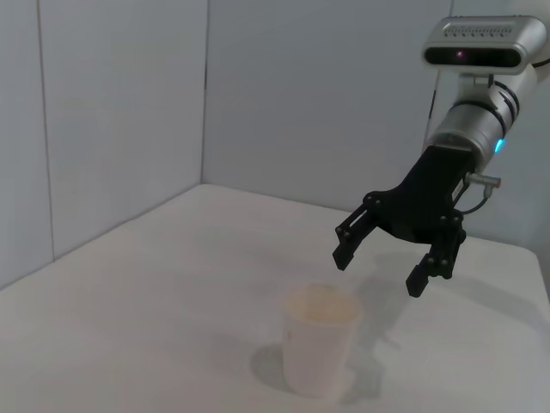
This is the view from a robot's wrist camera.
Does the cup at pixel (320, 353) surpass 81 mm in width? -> No.
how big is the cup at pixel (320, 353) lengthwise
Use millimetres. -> 98 mm.
